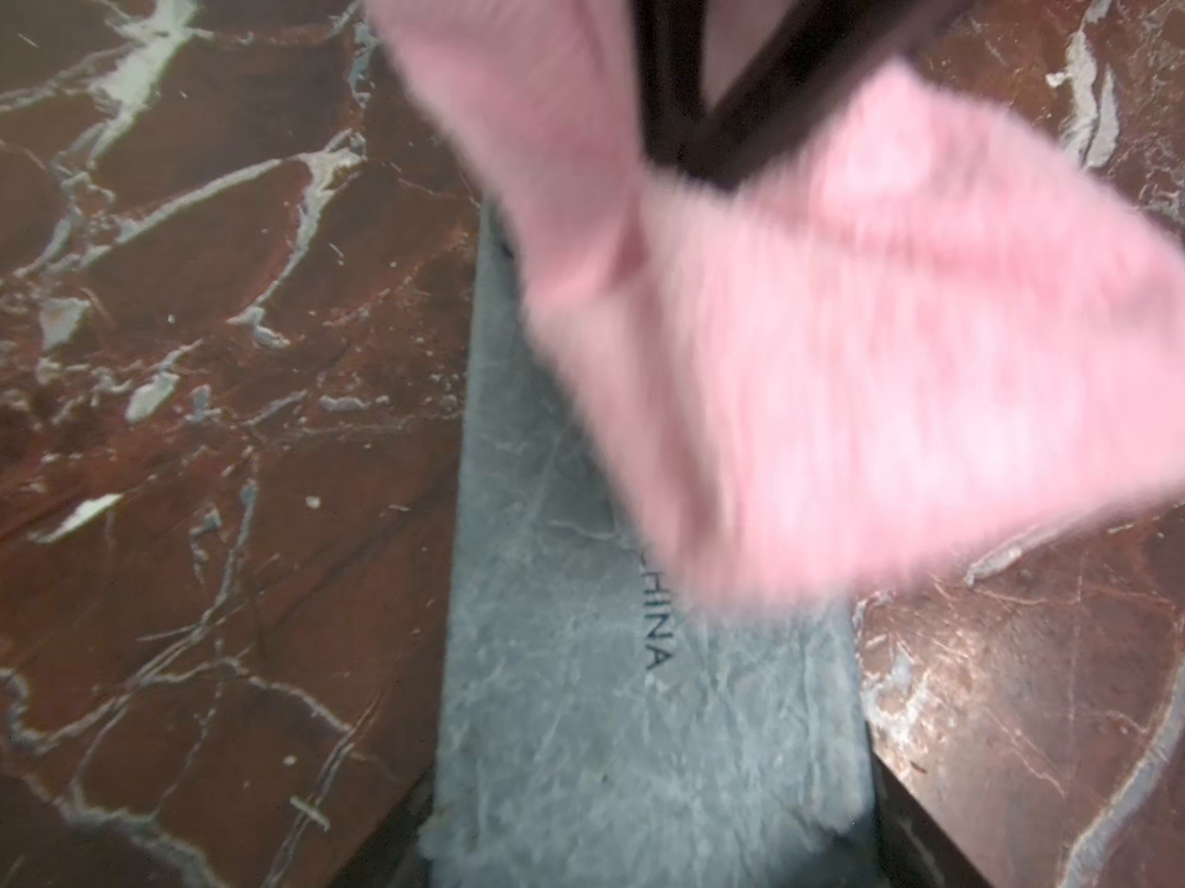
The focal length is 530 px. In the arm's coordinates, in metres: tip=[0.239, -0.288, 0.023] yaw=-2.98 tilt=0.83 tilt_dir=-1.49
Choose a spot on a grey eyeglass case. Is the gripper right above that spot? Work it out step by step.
Grey eyeglass case: pixel (638, 733)
Where the gripper would land: (656, 765)
Gap right in the picture ≈ -0.004 m
Gap up in the picture ≈ 0.007 m
Picture right, in the arm's axes = (cos(yaw), sin(yaw)) = (cos(-2.98), sin(-2.98)) = (-0.987, -0.161)
Picture up, in the arm's axes = (-sin(yaw), cos(yaw)) = (0.161, -0.987)
Move = gap right × picture right + gap up × picture up = -0.004 × (-0.987, -0.161) + 0.007 × (0.161, -0.987) = (0.005, -0.006) m
New position = tip + move = (0.239, -0.288) + (0.005, -0.006) = (0.244, -0.294) m
Distance to move = √(0.005² + (-0.006)²) = 0.008 m
Lined up (within 0.02 m)? 0.008 < 0.02, so yes
